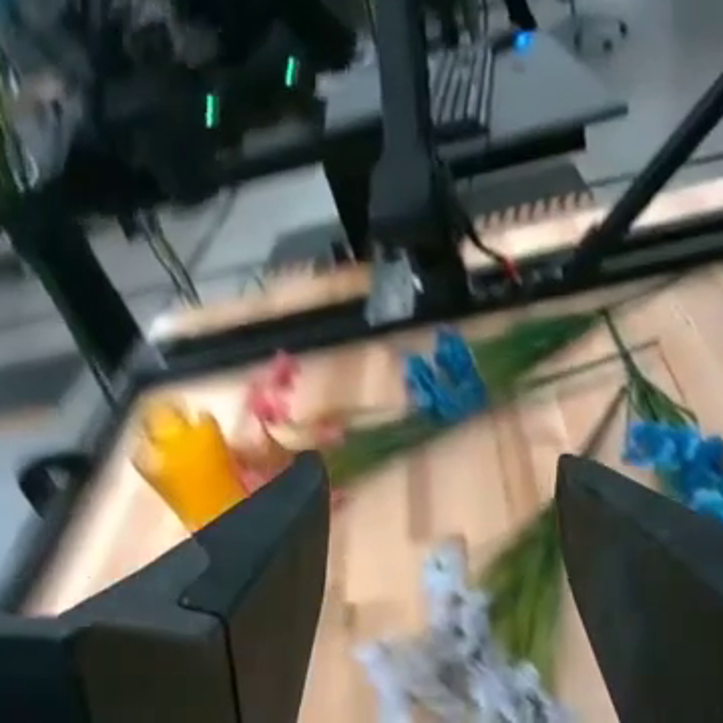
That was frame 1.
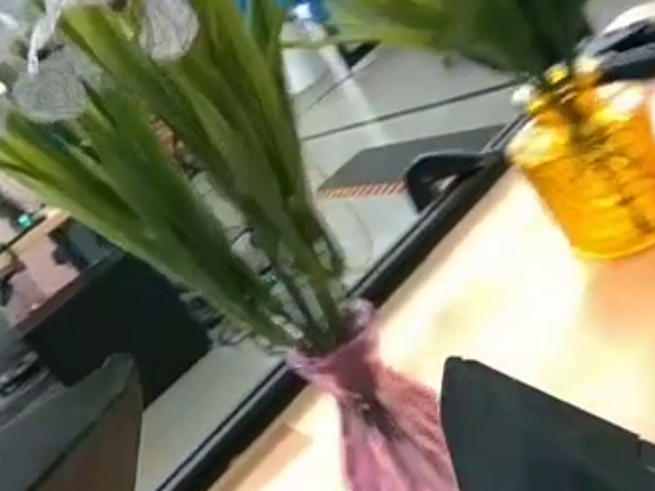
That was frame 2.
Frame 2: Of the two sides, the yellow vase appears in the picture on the right.
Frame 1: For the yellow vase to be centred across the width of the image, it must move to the right.
